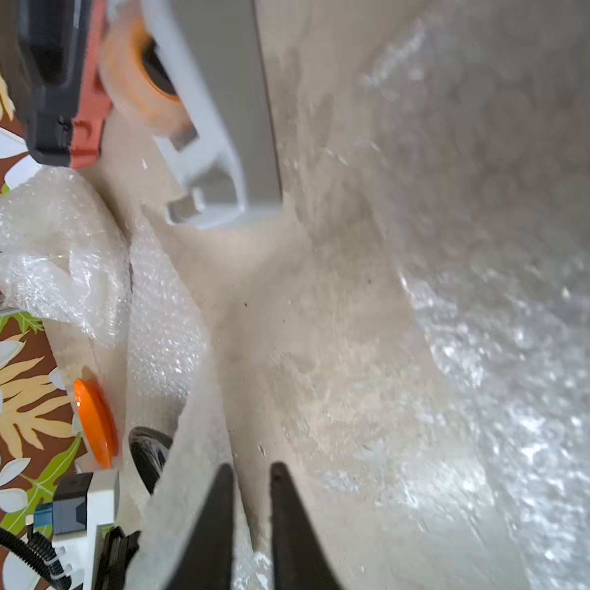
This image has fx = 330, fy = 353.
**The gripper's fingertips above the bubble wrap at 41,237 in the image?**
no

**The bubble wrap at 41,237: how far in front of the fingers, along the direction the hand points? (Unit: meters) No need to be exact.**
0.24m

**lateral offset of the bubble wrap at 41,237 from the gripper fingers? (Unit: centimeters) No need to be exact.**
left by 19cm

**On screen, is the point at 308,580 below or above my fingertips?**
below

